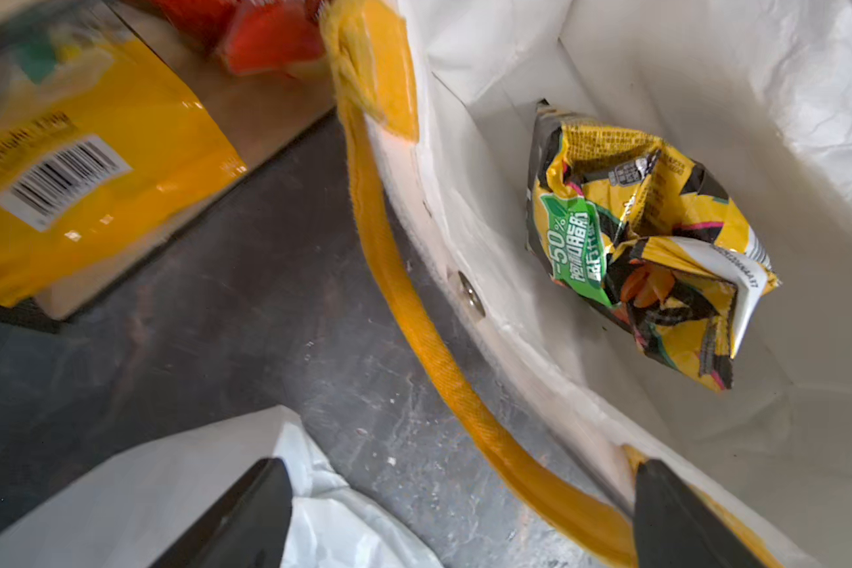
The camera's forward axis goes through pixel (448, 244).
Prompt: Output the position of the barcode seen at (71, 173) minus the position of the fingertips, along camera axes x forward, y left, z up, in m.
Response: (0.106, 0.175, 0.077)

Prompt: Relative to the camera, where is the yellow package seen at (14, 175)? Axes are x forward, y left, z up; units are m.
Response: (0.184, 0.186, 0.023)

